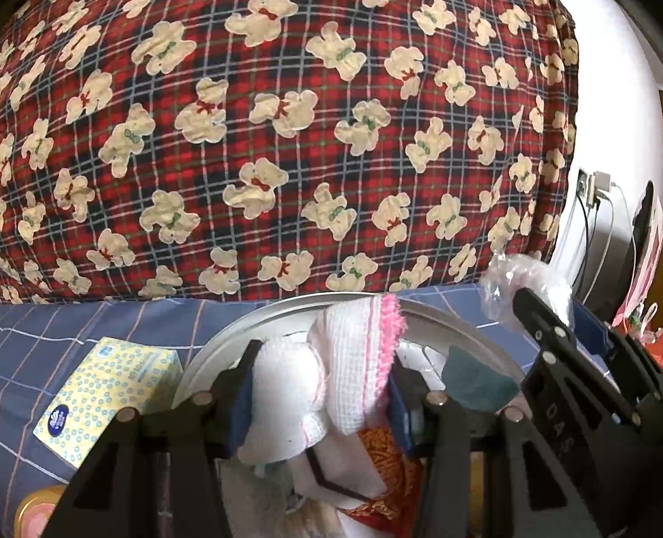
Could you check if pixel (224, 228) is closer to the camera than 80 centimetres? True or false?
Answer: true
From this vantage point, how far off is pixel (204, 158)?
Answer: 25.7 centimetres
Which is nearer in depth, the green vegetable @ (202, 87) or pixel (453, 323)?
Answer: no green vegetable in this image
The white cloth @ (328, 374) — depth?
Answer: 9.8 centimetres
